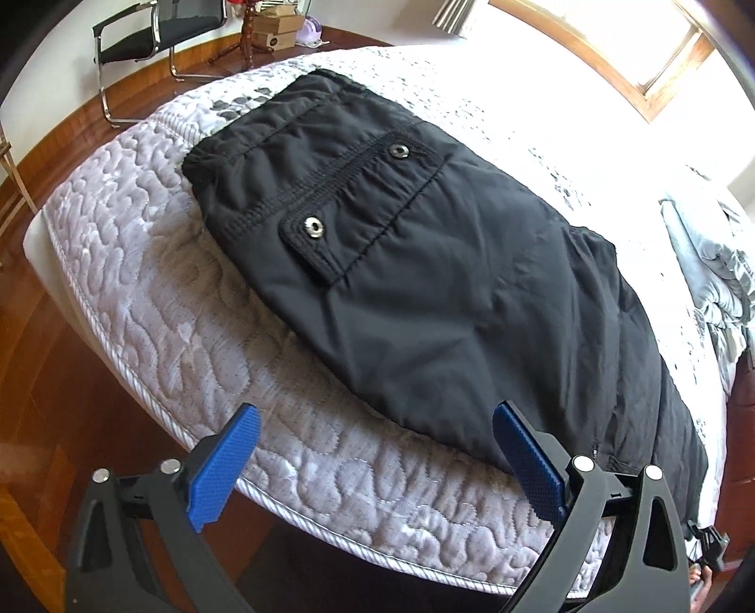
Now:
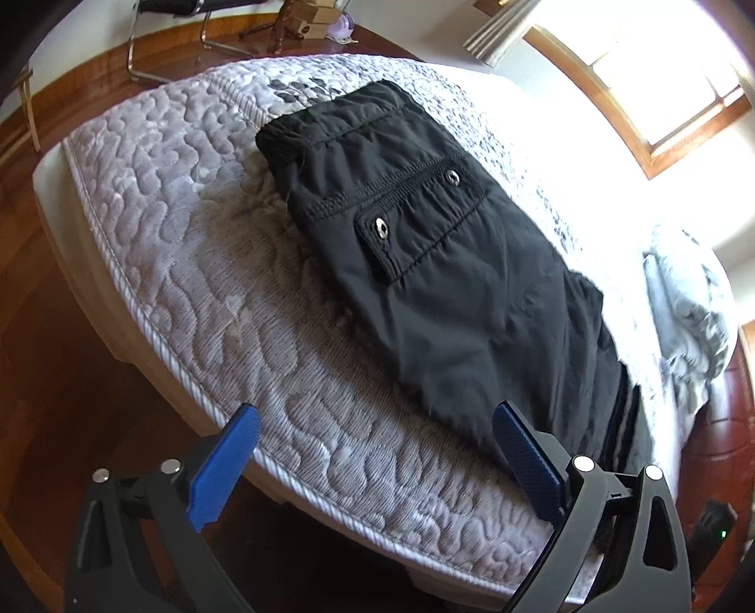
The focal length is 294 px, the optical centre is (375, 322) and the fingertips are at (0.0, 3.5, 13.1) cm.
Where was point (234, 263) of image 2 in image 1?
[182, 292]
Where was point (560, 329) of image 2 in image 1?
[565, 298]
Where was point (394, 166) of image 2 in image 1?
[328, 156]
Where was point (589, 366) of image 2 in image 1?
[608, 334]
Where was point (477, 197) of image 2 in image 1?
[433, 166]
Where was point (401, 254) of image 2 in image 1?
[342, 250]
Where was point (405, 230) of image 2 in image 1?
[346, 222]
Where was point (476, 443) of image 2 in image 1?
[465, 448]
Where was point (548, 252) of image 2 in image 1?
[538, 210]
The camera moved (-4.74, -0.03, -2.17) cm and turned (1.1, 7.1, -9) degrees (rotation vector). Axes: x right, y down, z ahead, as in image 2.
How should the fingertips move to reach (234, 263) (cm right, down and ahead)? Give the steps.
Same point in image 1: (182, 292)
Lens distortion: too large to triangulate
Depth by eye ≈ 15.9 cm
Right of the camera ≈ -8.5 cm
Down from the camera ≈ -3.5 cm
From the fingertips = (right, down, depth) − fingertips = (-8.5, -3.5, 15.9) − (0.0, 3.5, 13.1) = (-8.5, -7.0, 2.8) cm
If I closed now, would that point be between the fingertips? no
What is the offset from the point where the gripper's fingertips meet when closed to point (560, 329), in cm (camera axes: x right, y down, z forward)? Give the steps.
Same point in image 1: (565, 298)
Lens distortion: too large to triangulate
Depth by eye ≈ 23.9 cm
Right of the camera ≈ 17.6 cm
Down from the camera ≈ 0.7 cm
From the fingertips = (right, down, depth) − fingertips = (17.6, 0.7, 23.9) − (0.0, 3.5, 13.1) = (17.6, -2.8, 10.8) cm
If I closed now, would that point be between the fingertips? no
